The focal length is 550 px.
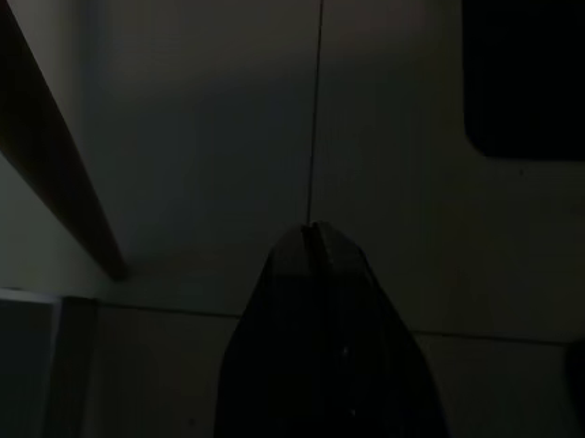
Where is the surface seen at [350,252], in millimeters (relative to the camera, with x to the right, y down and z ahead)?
(9, 5, 89)

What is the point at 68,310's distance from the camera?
0.623 meters

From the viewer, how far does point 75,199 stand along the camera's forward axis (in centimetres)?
43.6

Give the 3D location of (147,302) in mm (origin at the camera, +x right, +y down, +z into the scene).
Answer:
(-182, 104, 685)

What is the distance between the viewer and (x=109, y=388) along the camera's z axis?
0.671m

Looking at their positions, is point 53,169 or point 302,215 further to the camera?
point 302,215

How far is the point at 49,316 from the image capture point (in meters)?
0.584

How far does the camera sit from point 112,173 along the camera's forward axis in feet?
2.357

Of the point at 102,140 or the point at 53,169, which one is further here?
the point at 102,140

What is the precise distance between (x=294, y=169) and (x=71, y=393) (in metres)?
0.380

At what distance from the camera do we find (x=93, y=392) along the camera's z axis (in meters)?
0.670

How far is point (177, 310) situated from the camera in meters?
0.683

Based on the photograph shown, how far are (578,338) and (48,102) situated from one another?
0.634 metres

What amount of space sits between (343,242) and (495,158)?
666mm

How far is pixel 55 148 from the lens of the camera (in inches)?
13.99

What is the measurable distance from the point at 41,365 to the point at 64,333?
0.164 ft

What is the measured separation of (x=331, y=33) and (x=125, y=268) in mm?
420

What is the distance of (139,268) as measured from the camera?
69.2 cm

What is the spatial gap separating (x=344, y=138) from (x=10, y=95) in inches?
19.18

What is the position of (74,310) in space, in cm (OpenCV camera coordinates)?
(-25.5, 10.7, 63.3)
